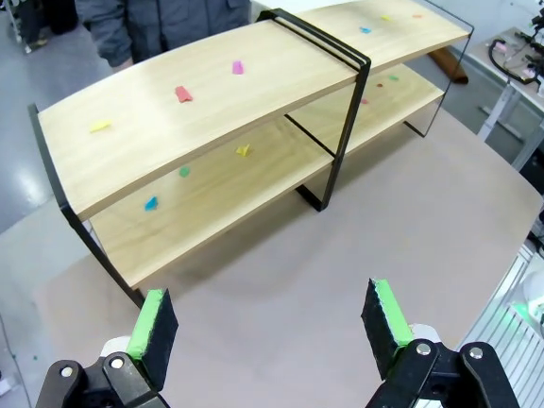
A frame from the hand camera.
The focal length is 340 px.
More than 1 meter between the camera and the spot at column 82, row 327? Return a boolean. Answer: false
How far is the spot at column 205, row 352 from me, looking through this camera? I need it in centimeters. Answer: 53.9 centimeters
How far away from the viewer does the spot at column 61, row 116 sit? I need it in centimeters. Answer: 35.8 centimeters
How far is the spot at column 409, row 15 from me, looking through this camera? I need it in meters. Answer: 0.595 meters
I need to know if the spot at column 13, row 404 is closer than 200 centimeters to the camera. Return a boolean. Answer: true
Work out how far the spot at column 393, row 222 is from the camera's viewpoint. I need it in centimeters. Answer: 71.5 centimeters
